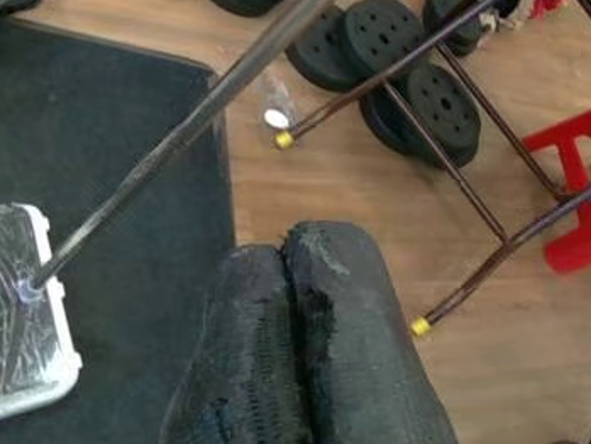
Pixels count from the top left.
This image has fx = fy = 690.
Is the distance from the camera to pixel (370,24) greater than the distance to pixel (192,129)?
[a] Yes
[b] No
a

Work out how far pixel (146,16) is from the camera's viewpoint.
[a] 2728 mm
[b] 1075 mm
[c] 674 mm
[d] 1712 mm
b

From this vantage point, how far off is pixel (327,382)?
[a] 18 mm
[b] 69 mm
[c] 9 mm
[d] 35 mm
b

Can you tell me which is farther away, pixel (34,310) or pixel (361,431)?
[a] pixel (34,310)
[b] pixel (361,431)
a

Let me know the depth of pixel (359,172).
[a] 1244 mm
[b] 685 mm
a

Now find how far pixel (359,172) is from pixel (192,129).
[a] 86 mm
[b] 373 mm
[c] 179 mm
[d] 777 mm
d

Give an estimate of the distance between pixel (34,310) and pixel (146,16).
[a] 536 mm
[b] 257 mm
a

